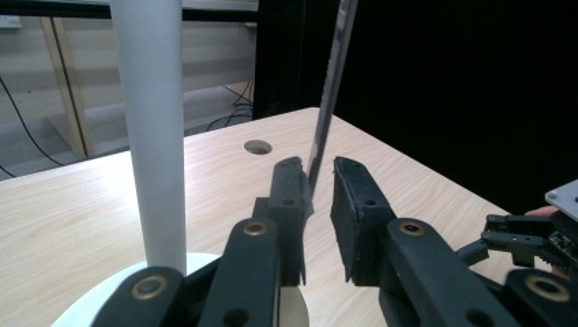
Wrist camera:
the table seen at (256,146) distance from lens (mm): 526
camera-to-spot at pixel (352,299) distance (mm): 312
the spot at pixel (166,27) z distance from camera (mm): 87
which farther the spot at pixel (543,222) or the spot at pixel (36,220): spot at pixel (36,220)
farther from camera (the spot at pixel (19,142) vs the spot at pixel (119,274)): spot at pixel (19,142)
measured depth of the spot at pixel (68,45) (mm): 1137
